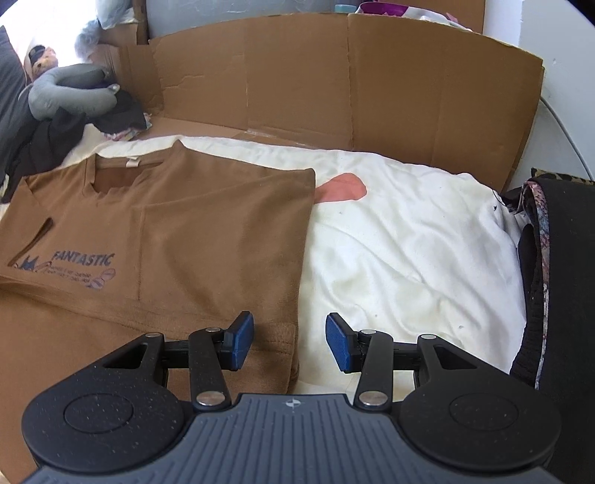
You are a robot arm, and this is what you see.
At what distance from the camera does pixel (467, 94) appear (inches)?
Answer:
About 9.1 in
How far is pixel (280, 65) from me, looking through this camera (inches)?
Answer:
About 14.3 in
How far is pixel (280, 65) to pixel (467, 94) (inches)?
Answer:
About 11.0 in
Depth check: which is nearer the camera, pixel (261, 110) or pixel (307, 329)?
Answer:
Pixel (307, 329)
